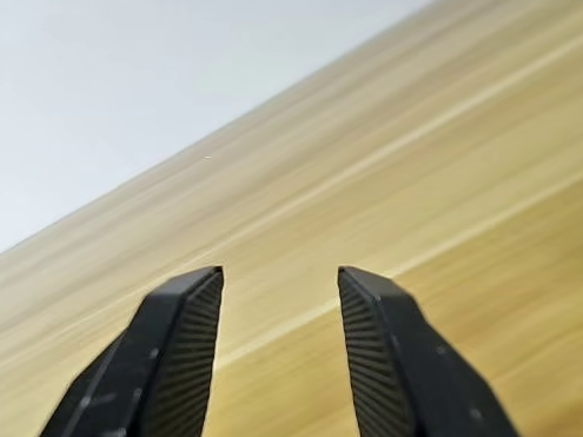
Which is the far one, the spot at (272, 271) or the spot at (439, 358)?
The spot at (272, 271)

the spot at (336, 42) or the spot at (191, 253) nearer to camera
The spot at (191, 253)

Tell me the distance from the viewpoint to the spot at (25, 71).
Approx. 45.2 centimeters

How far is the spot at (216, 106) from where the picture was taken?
Approx. 53.4 centimeters

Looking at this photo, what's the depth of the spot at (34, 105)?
Approx. 47.0 centimeters

